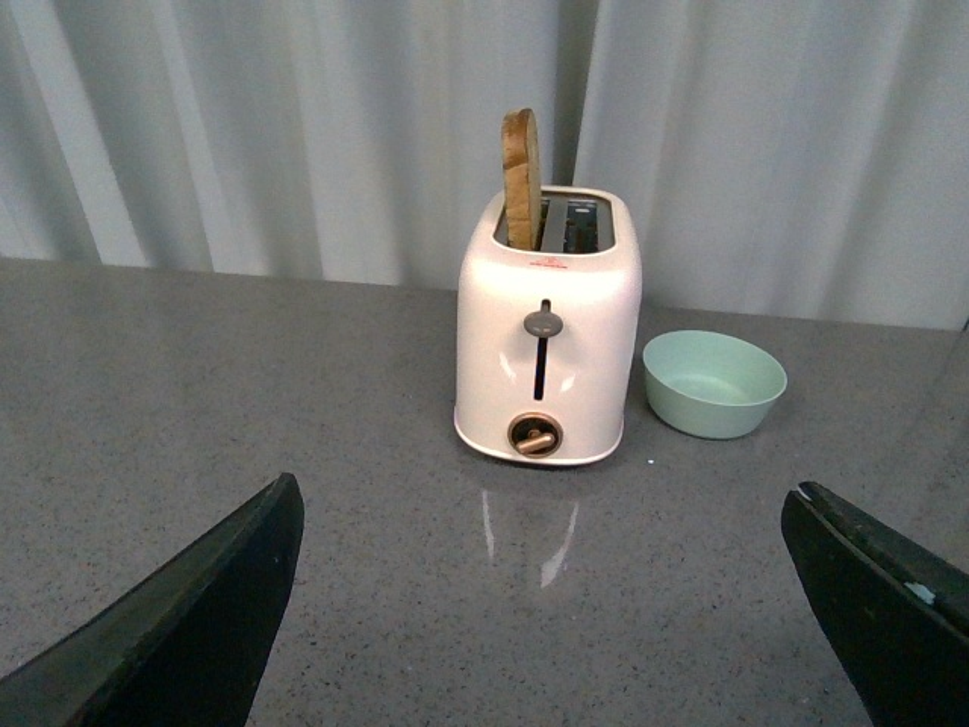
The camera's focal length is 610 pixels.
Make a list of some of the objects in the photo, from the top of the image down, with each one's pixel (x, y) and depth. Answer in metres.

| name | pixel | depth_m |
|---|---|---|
| bread slice | [518, 127] | 0.416 |
| white toaster | [547, 335] | 0.358 |
| mint green bowl | [707, 385] | 0.566 |

